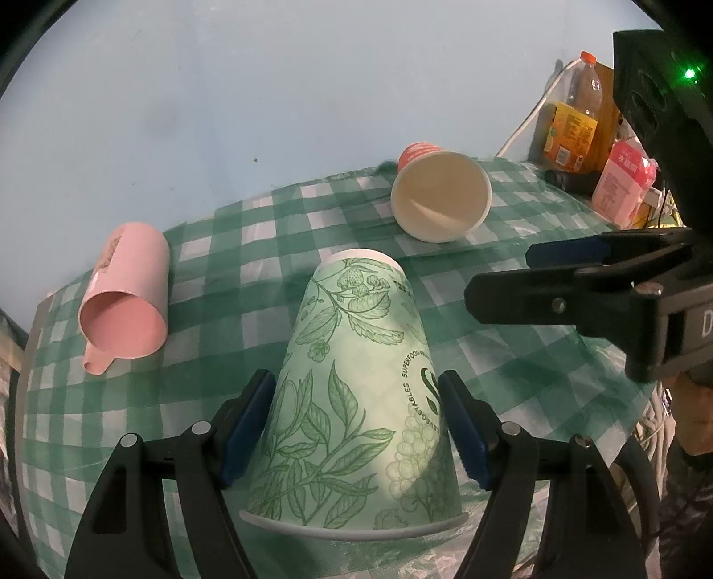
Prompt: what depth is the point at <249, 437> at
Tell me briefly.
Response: 7.8 centimetres, roughly.

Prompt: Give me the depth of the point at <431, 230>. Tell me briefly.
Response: Looks like 24.3 centimetres.

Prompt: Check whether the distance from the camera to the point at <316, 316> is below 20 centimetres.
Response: yes

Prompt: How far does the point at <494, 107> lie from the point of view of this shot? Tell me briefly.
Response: 29.4 centimetres from the camera.

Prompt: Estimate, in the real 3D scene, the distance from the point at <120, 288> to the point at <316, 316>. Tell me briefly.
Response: Around 12.9 centimetres.

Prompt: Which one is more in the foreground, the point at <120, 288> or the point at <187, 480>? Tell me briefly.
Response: the point at <187, 480>

